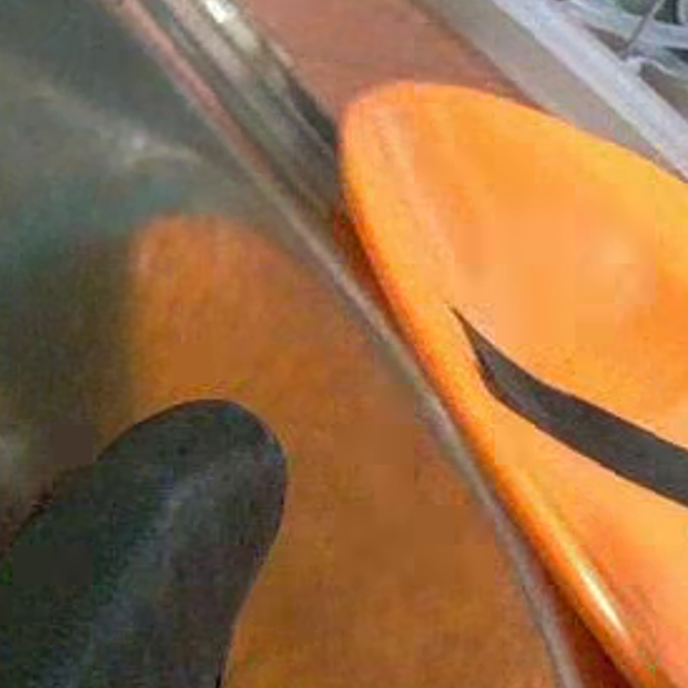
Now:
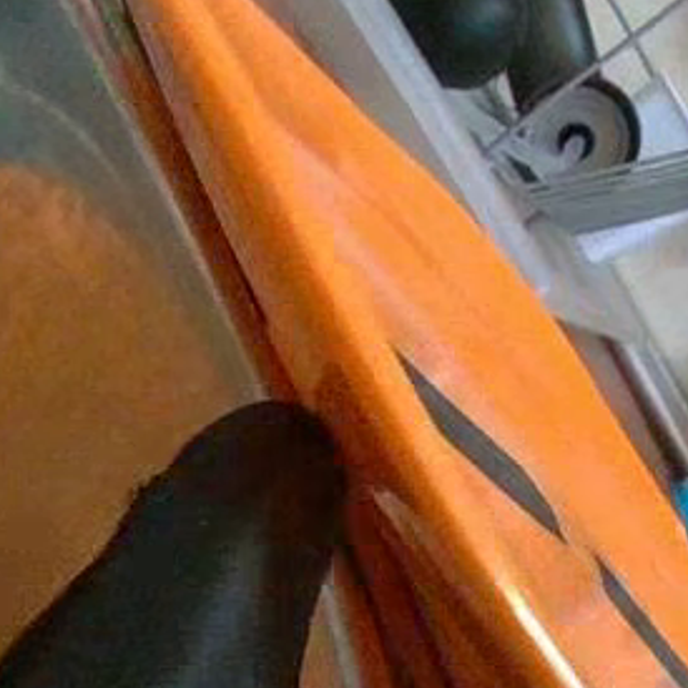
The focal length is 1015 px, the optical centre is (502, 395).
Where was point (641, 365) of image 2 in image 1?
out of view
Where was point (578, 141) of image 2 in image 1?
out of view
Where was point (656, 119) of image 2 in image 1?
out of view
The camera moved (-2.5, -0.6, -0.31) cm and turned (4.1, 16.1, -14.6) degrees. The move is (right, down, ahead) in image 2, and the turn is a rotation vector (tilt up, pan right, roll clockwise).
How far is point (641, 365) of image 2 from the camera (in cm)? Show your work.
Match in image 1: out of view, so can't triangulate
Depth by eye ≈ 71.3 cm
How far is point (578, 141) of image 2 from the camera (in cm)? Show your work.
Match in image 1: out of view, so can't triangulate
Depth by eye ≈ 50.6 cm
